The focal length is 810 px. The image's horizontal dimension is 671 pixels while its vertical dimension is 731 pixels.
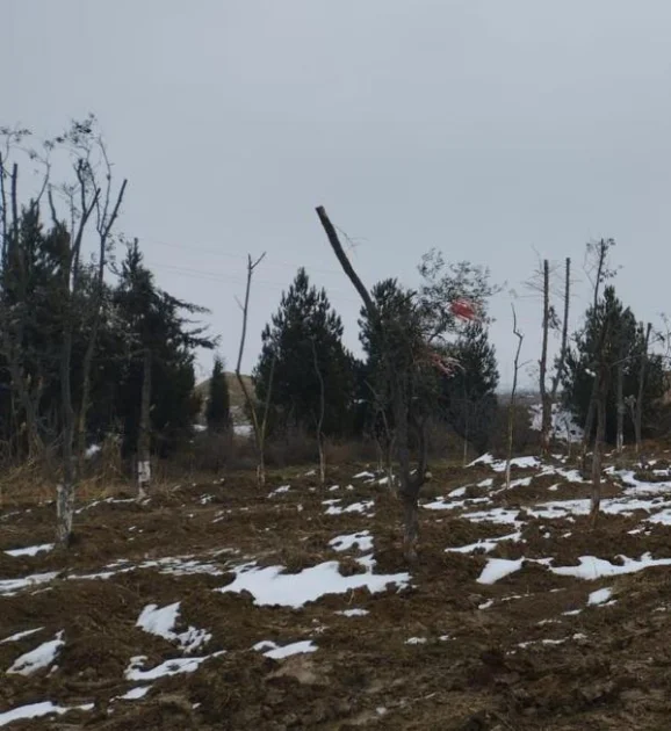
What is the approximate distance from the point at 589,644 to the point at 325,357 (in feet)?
88.9

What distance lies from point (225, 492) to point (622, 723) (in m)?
16.1

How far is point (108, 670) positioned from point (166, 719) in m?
1.49

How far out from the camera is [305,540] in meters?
10.1

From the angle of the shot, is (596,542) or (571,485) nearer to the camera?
(596,542)

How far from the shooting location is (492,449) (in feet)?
98.0

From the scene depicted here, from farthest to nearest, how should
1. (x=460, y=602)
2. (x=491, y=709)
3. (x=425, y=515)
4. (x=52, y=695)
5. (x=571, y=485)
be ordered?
1. (x=571, y=485)
2. (x=425, y=515)
3. (x=460, y=602)
4. (x=52, y=695)
5. (x=491, y=709)

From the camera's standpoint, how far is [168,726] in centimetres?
397

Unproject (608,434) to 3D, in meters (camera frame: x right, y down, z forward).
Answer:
(10.90, 2.75, 32.22)

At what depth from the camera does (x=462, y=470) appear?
2148 centimetres

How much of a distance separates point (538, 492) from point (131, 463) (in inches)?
650

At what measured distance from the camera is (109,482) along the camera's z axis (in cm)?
2059

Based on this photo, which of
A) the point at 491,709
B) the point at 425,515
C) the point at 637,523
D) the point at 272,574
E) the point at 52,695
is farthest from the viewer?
the point at 425,515

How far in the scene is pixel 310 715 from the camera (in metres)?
3.85

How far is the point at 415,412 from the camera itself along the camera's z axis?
830cm

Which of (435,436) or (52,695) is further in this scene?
(435,436)

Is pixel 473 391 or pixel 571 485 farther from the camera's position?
pixel 473 391

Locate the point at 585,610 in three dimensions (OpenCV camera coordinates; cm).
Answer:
(173, 169, 558)

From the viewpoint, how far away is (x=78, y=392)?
85.8 feet

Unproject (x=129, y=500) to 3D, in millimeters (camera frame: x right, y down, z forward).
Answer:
(-4517, 2964, 17719)

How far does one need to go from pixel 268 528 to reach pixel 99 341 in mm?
15743

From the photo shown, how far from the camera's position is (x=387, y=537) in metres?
9.08

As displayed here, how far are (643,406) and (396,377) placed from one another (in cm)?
2564
